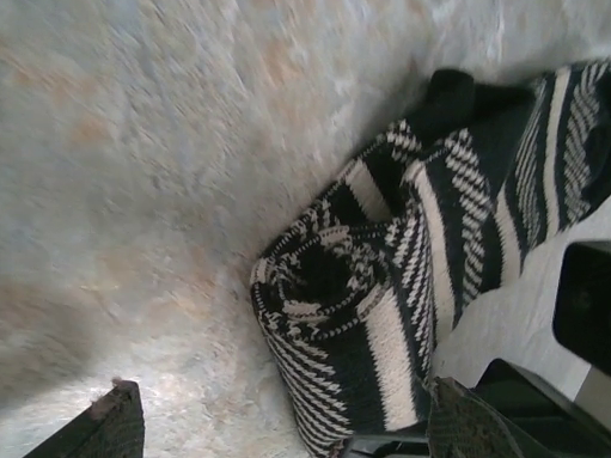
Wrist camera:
Q1. Of the striped sock at pixel x=378, y=315 and the spot at x=567, y=169, which has the smaller depth? Tell me briefly.
A1. That's the striped sock at pixel x=378, y=315.

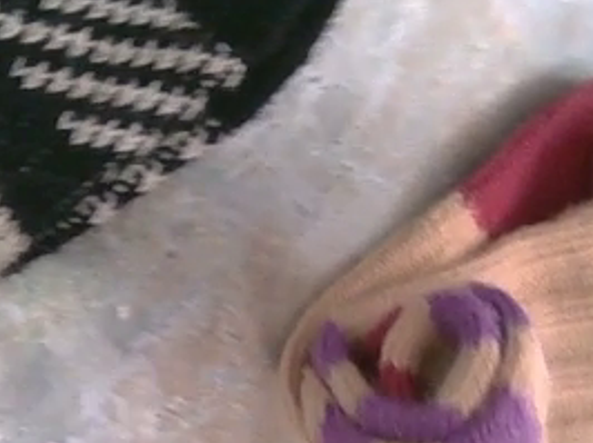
Q2. Of the spot at x=65, y=101 and the spot at x=429, y=332, which has the smaller depth? Tell me briefly.
A2. That's the spot at x=65, y=101.

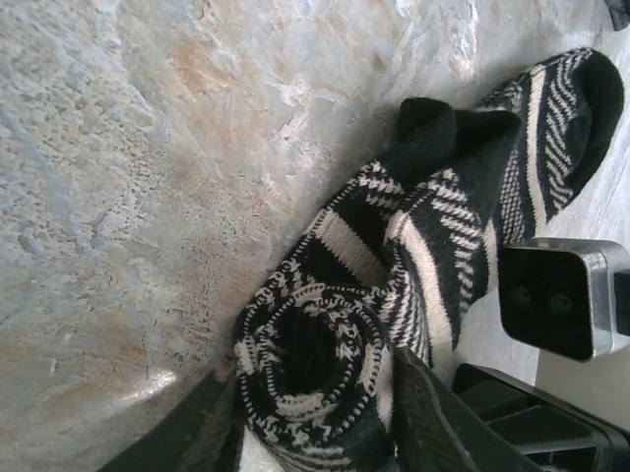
Q3. Of the striped sock at pixel x=433, y=226 and the bench at pixel x=119, y=147, which has the smaller depth? Tell me briefly.
A3. That's the bench.

